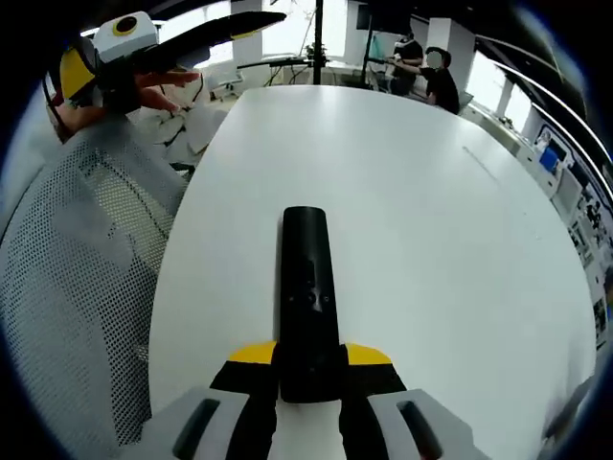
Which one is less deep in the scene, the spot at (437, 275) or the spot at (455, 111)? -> spot at (437, 275)
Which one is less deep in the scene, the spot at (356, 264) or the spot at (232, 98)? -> spot at (356, 264)
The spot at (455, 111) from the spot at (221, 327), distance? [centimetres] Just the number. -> 221.8
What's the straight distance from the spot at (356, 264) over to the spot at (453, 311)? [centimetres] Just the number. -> 10.0
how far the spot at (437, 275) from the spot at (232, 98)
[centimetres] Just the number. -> 386.8
